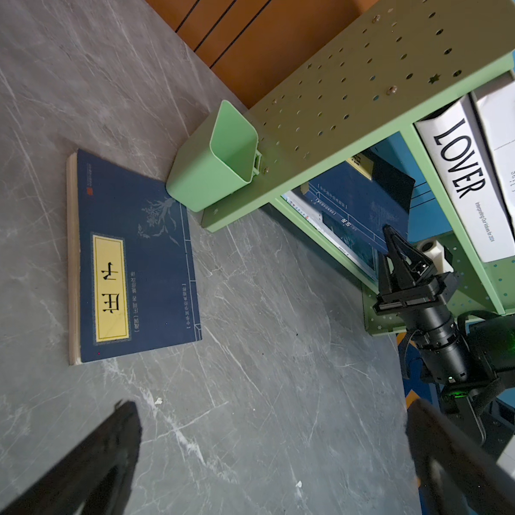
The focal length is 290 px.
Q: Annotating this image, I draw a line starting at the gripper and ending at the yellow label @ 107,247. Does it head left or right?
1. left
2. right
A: 1.
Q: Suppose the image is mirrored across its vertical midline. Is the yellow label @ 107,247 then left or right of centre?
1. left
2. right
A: 2.
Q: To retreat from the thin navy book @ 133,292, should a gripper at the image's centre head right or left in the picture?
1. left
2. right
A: 2.
